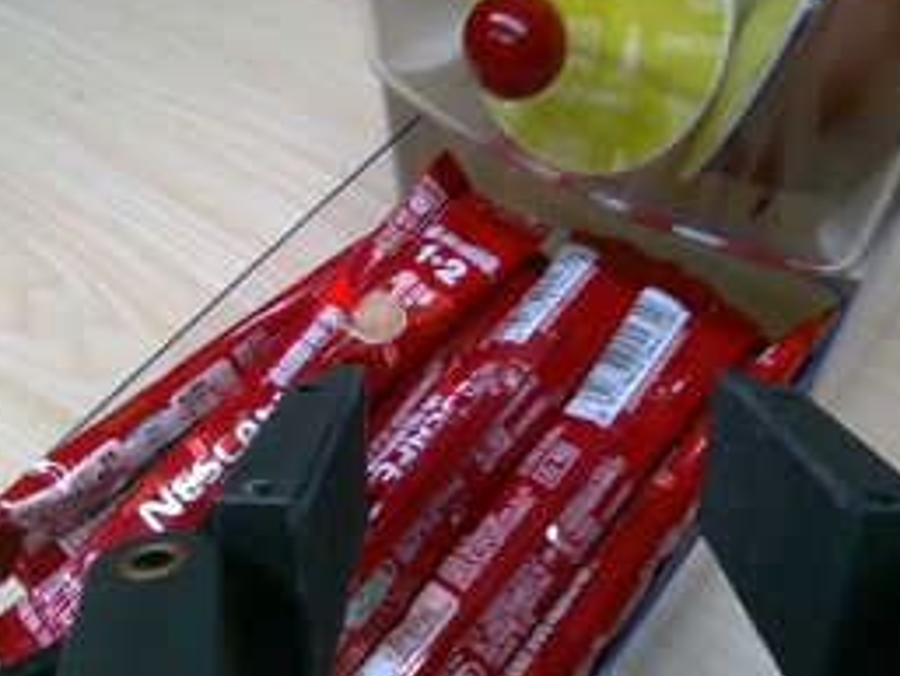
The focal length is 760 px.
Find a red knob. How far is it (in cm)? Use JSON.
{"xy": [516, 40], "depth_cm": 12.1}
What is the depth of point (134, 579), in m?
0.064
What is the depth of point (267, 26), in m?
0.413
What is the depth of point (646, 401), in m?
0.154
